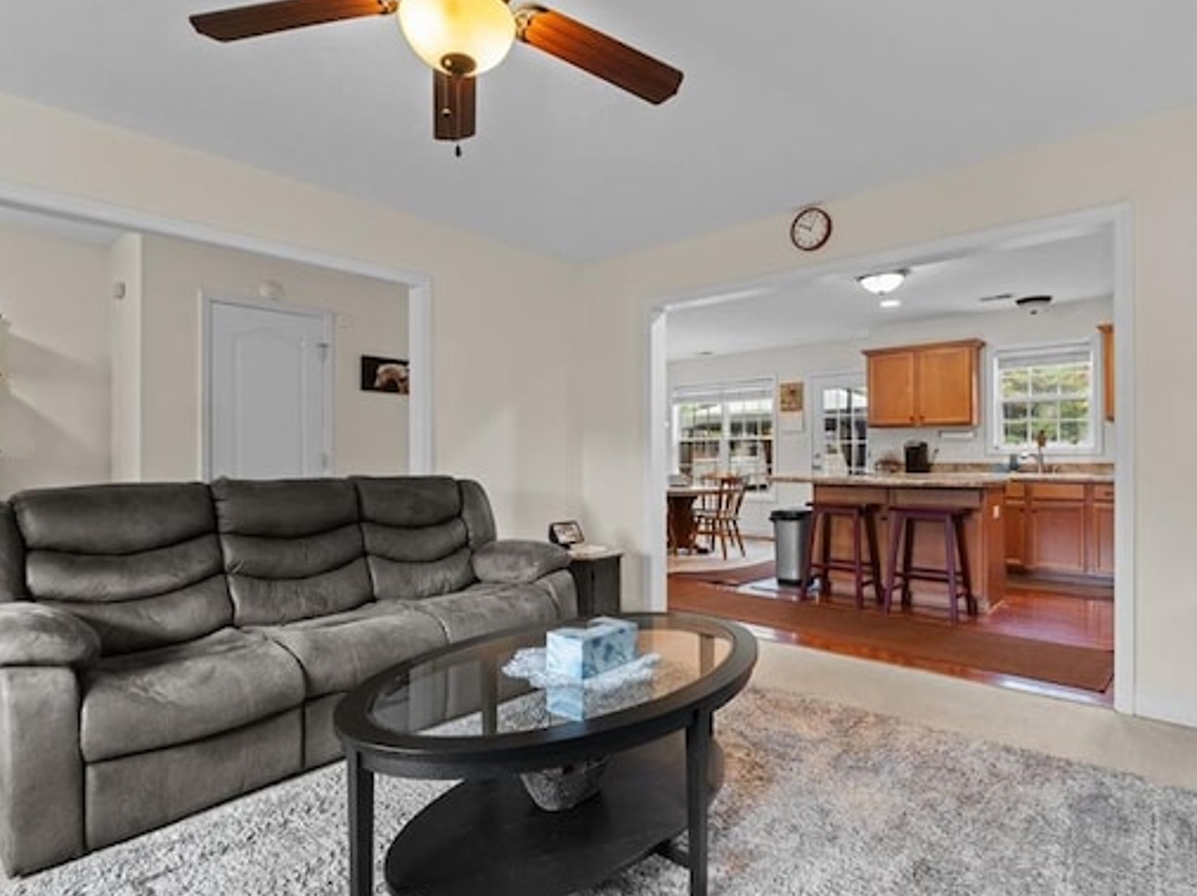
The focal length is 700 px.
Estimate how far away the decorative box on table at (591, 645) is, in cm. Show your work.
Edge pixels: (545, 661), (638, 637)
Physical span ≈ 26.1 cm
Span in pixels = sqrt((638 - 545)^2 + (661 - 637)^2) = 96 px
Depth = focal length * physical span / span in pixels = 700 * 26.1 / 96 = 190.3 cm
